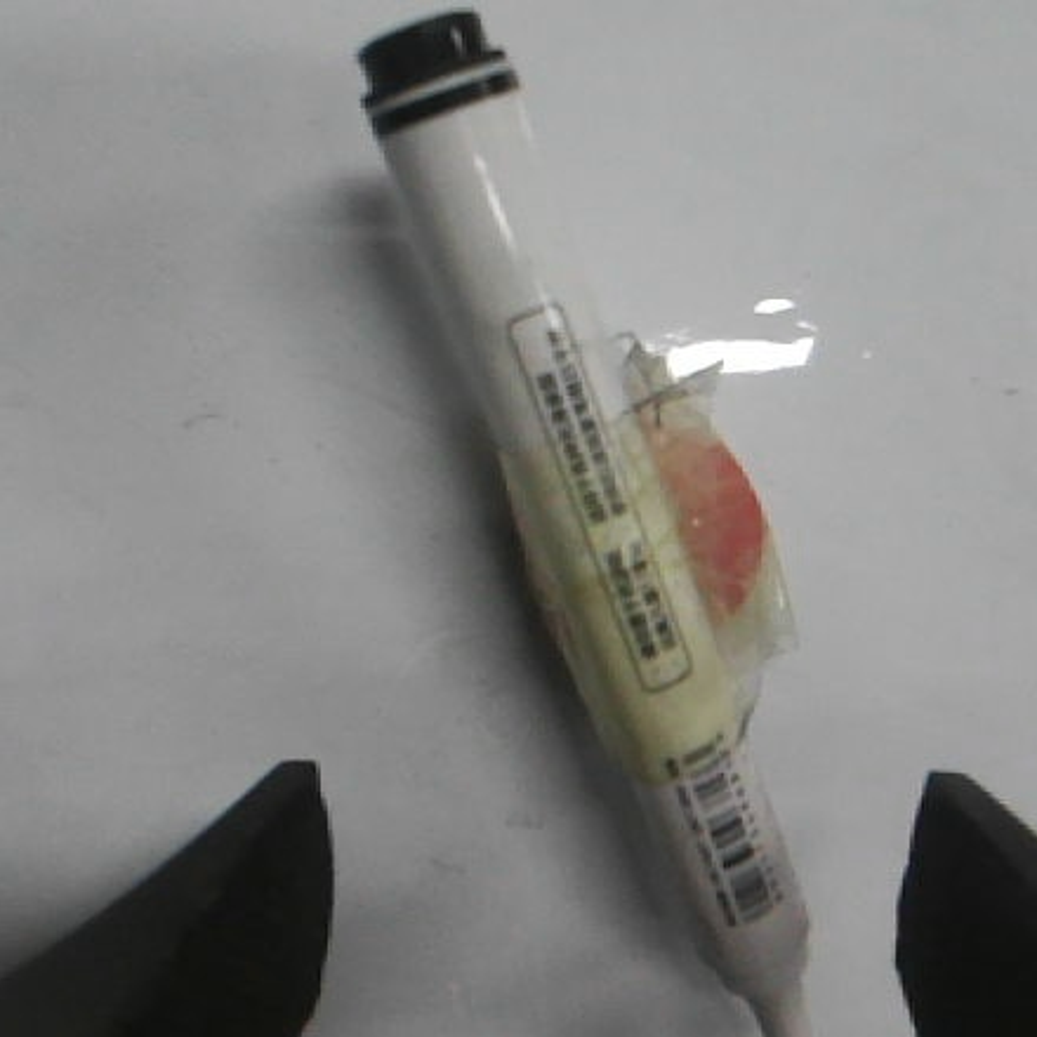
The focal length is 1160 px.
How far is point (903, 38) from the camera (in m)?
0.15
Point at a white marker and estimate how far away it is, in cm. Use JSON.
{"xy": [609, 559], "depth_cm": 12.6}
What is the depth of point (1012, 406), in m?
0.16
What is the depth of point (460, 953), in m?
0.16
